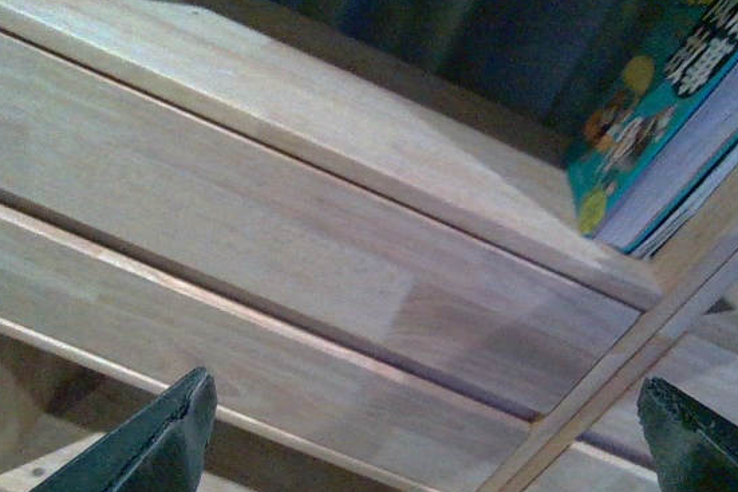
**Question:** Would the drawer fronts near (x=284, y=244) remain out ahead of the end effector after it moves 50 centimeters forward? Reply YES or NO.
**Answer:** NO

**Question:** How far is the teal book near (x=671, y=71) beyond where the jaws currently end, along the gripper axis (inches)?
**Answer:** 13.7 inches

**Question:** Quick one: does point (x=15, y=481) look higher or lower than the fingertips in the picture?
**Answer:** lower

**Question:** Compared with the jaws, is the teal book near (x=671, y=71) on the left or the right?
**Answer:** right

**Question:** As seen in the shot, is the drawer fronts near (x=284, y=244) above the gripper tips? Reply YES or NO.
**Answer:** YES

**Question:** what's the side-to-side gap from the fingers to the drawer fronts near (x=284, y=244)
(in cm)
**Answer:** 7.9 centimeters left

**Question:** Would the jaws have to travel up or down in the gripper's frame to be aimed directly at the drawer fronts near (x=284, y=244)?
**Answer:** down

